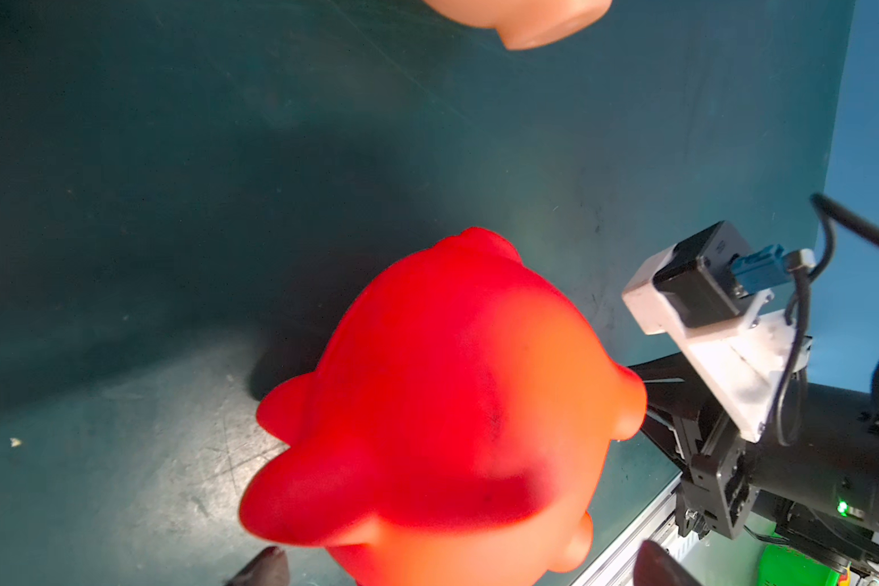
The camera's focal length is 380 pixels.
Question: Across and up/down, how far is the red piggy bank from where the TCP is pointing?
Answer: You'd go 0 centimeters left and 3 centimeters up.

